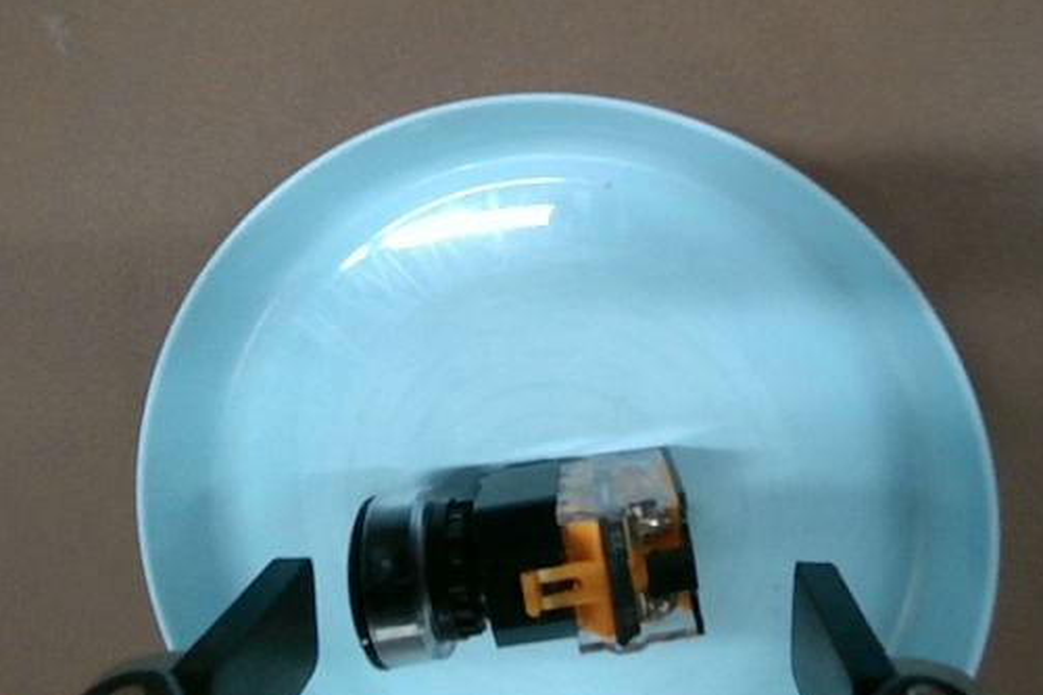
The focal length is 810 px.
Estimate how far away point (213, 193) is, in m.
0.19
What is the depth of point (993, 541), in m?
0.16
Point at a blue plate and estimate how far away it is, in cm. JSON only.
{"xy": [526, 276], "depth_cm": 17.7}
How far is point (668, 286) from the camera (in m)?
0.17
